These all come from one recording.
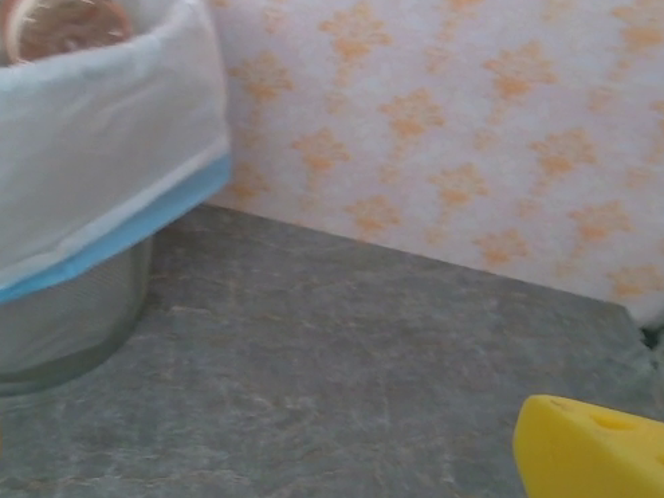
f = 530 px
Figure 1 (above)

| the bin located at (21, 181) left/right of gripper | Left |
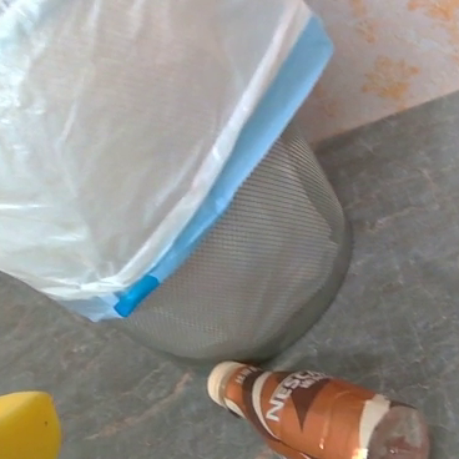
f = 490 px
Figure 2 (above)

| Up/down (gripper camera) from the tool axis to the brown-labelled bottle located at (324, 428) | Down |
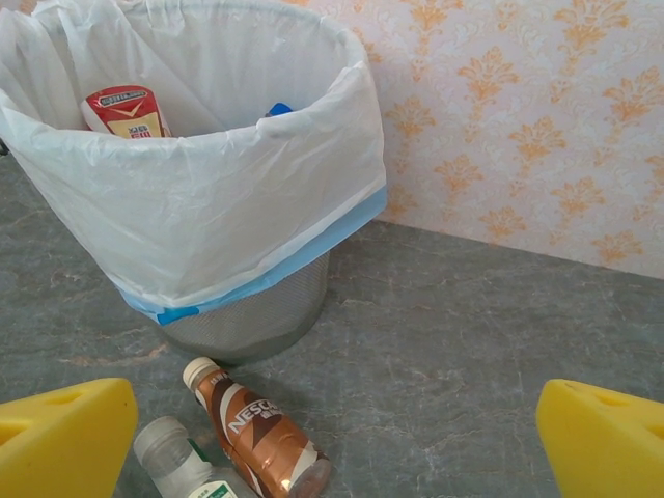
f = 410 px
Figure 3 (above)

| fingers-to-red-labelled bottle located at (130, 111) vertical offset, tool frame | 26mm up |
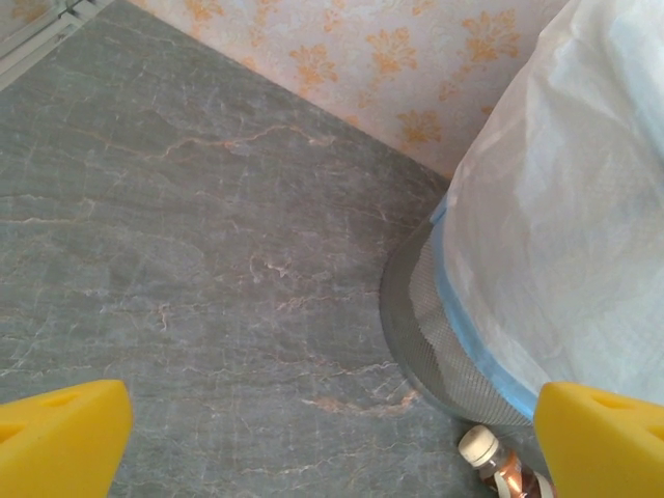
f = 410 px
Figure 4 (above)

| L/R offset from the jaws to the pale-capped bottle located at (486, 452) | 130mm right |
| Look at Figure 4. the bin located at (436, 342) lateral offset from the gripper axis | 82mm right |
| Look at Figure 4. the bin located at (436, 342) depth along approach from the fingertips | 189mm |
